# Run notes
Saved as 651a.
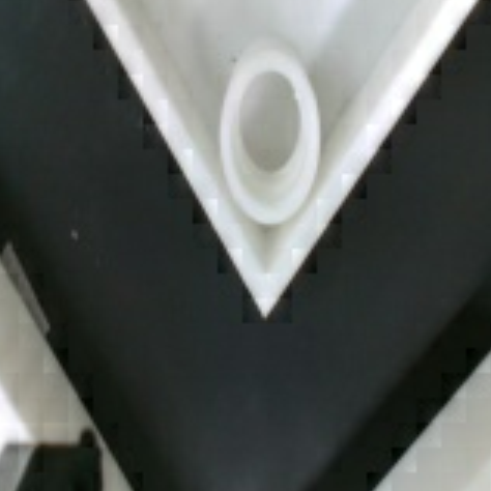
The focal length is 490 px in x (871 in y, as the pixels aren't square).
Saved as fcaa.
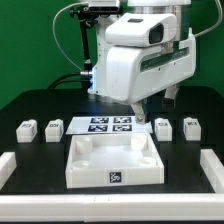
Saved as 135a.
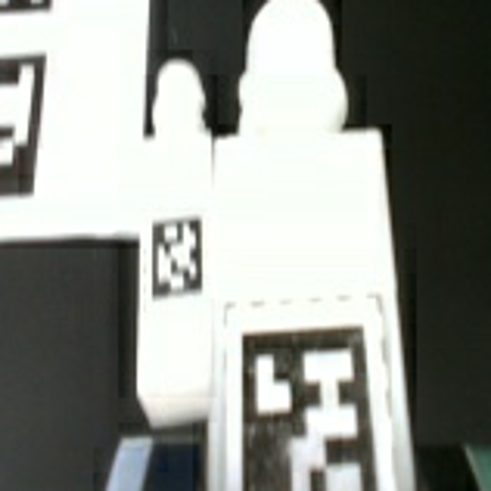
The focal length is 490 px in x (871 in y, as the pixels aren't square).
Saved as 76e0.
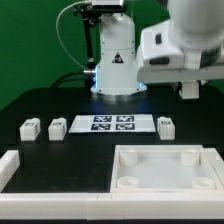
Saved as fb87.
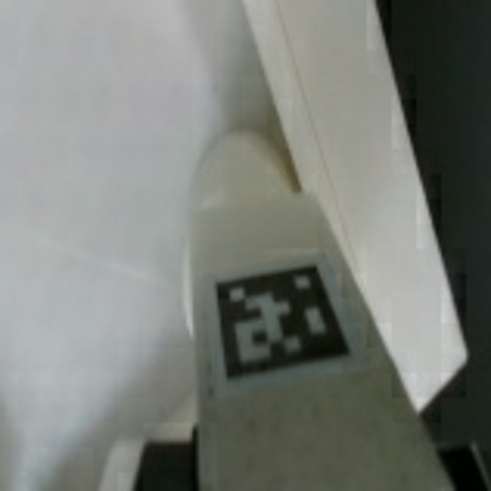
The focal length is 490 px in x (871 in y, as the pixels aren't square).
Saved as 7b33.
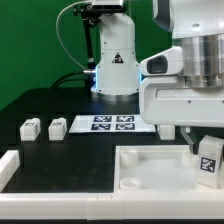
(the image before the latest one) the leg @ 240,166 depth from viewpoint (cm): 13
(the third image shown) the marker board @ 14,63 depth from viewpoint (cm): 25
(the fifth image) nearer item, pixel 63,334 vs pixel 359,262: pixel 359,262
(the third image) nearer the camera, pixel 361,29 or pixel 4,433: pixel 4,433
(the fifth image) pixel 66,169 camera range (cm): 15
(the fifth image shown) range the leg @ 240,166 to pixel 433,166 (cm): 6
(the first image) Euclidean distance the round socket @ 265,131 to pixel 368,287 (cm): 5
